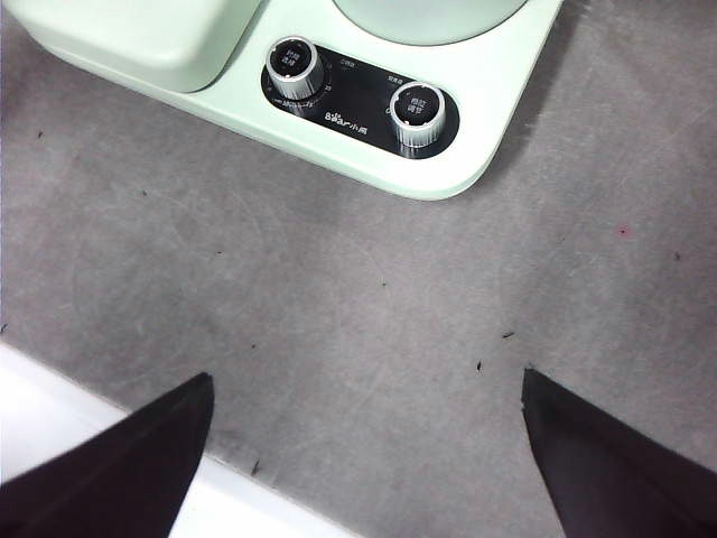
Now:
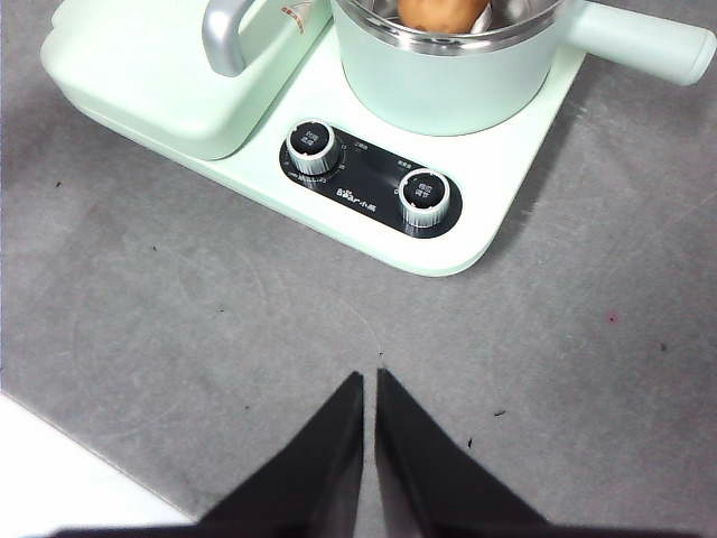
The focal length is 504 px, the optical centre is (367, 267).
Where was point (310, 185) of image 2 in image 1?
[296, 111]
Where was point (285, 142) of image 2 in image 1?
[265, 65]
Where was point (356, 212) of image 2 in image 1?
[347, 136]
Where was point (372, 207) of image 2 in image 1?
[363, 130]
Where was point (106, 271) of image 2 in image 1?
[98, 220]
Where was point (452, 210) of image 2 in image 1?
[448, 125]
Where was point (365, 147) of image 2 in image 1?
[352, 64]
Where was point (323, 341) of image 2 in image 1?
[324, 275]
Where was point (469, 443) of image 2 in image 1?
[478, 366]
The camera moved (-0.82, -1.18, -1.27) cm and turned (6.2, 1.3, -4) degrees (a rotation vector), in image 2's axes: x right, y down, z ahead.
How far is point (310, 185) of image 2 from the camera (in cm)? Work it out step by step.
Same point in image 1: (296, 111)
Lens distortion: small
Corrected for the turn = (296, 111) rotated by (-6.2, -1.3, 4) degrees = (295, 164)
Shift in y = 164 - 185 = -21 px
Pixels from centre = 164 - 267 = -103 px
Depth = (focal length × move down - pixels from centre × move ahead) / shift = (504 × (-1.18) - (-103) × (-1.27)) / (-21) = (-594.72 - 130.81) / (-21) = -725.53 / (-21) = 34.5 cm
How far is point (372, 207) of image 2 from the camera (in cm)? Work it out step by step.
Same point in image 1: (363, 130)
Lens distortion: small
Corrected for the turn = (363, 130) rotated by (-6.2, -1.3, 4) degrees = (359, 187)
Shift in y = 187 - 207 = -20 px
Pixels from centre = 187 - 267 = -80 px
Depth = (focal length × move down - pixels from centre × move ahead) / shift = (504 × (-1.18) - (-80) × (-1.27)) / (-20) = (-594.72 - 101.6) / (-20) = -696.32 / (-20) = 34.8 cm
